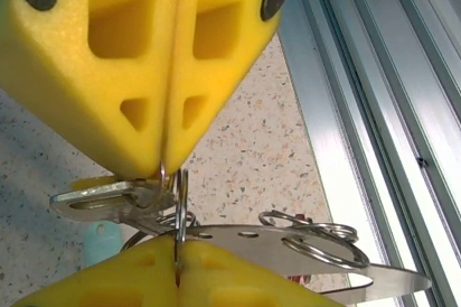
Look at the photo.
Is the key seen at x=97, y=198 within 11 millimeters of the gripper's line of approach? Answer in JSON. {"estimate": false}
